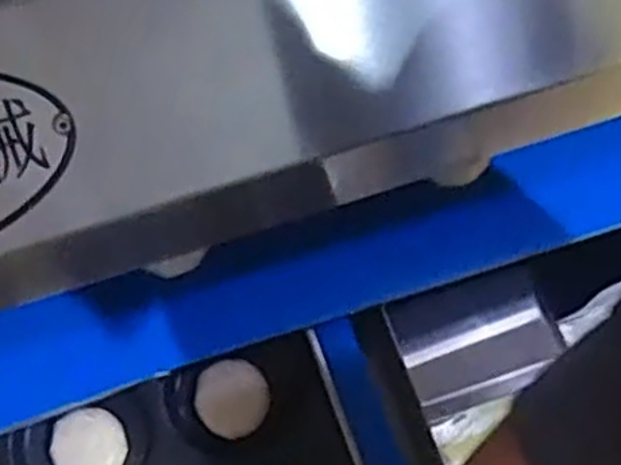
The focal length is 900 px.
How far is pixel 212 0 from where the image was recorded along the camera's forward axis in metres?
0.401

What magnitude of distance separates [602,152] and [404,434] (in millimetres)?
254

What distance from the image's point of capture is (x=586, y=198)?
686 mm

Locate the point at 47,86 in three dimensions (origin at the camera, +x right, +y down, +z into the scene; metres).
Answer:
(-0.113, -0.062, 0.385)

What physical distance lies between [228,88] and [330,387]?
0.299 metres

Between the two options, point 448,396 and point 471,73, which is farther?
point 448,396

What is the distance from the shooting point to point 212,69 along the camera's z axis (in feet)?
1.342

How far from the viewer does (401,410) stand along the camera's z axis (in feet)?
2.109

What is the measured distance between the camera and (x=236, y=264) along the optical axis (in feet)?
2.052

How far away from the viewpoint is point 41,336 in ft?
1.966

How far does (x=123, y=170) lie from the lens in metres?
0.409

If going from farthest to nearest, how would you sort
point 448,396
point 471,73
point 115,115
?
point 448,396 > point 471,73 > point 115,115

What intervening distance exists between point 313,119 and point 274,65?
0.105 feet

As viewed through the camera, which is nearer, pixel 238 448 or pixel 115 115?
pixel 115 115

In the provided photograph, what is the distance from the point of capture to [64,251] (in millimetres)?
427

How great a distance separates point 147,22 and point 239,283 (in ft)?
0.876

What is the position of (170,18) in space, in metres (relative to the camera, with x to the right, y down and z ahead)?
(-0.061, -0.093, 0.396)

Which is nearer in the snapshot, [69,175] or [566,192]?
[69,175]

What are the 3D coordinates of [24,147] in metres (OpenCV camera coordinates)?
(-0.125, -0.037, 0.389)

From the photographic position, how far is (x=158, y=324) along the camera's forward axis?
24.22 inches

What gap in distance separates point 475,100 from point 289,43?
9.8 centimetres

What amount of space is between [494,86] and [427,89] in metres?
0.036

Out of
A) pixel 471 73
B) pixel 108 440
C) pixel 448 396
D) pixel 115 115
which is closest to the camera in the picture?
pixel 115 115
